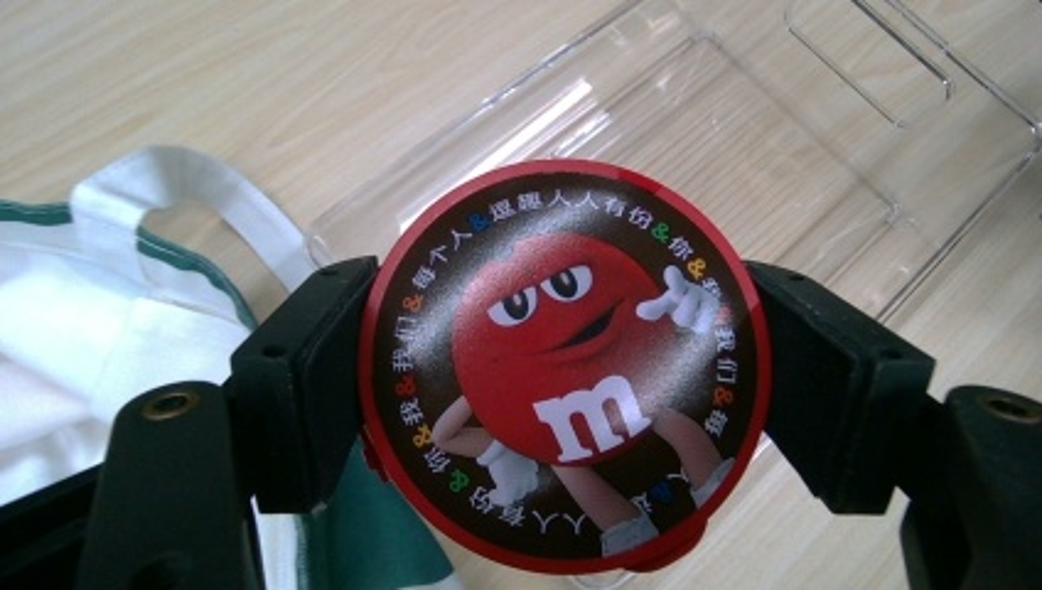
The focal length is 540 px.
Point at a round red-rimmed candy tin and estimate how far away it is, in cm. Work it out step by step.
Location: (566, 360)
Opposite edges: (360, 366), (767, 366)
Size in the image = 767 - 360 = 407 px
Actual size ≈ 5.9 cm
Distance = focal length · actual size / size in the image = 540 · 5.9 / 407 = 7.8 cm
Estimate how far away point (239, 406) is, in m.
0.066
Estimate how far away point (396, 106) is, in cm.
29.0
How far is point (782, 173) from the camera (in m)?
0.292
